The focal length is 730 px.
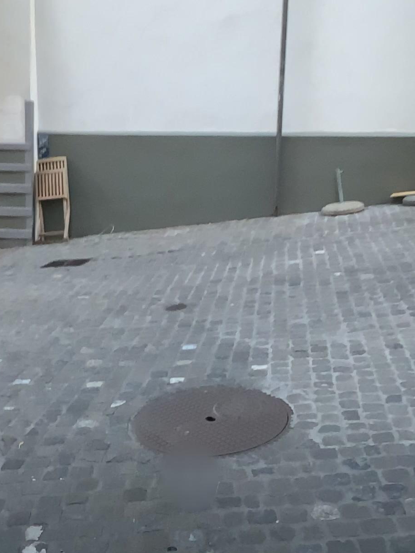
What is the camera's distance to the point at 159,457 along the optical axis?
9.59ft

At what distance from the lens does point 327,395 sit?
336 cm

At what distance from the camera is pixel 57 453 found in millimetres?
2997

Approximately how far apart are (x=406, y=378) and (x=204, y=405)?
0.94 m

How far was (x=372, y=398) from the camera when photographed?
10.7 feet

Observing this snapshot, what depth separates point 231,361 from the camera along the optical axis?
3.91 meters

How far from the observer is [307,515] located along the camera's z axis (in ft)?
8.04

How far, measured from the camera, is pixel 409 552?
7.32 feet

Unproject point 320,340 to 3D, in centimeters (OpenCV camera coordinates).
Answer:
(62, 35, 406)

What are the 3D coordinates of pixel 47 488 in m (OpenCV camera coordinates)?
(-0.60, 0.79, 2.72)

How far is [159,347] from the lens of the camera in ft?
13.9

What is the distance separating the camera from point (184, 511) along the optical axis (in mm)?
2515

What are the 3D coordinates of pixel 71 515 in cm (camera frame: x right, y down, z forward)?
(-47, 83, 254)
